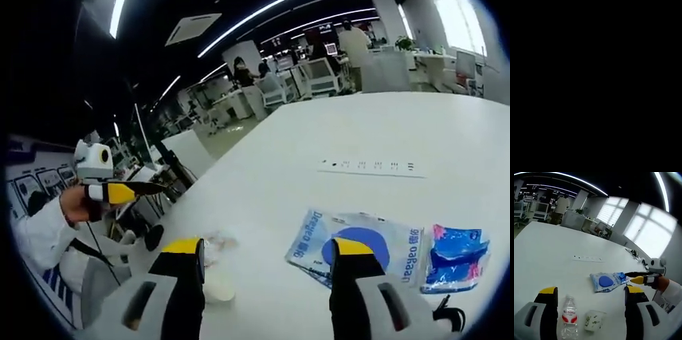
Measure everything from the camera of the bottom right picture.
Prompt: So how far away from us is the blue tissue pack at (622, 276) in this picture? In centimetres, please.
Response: 53.0 cm from the camera.

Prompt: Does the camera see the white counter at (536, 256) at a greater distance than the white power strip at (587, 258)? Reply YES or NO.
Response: NO

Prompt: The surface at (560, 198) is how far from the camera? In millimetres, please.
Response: The camera is 1664 mm from the surface at (560, 198).

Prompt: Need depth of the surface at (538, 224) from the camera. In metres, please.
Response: That's 0.565 m.

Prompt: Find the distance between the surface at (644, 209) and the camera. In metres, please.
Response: Roughly 2.027 m from the viewpoint.

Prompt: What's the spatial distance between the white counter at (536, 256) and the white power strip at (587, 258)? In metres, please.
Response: Looks like 0.353 m.

